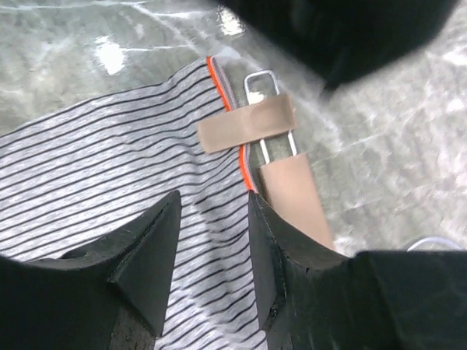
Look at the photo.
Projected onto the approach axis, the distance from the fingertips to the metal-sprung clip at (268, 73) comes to 8.0 cm.
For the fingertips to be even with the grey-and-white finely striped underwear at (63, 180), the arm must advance 3.2 cm.
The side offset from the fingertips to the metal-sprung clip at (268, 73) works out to 3.2 cm right.
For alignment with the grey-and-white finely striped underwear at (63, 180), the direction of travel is left.
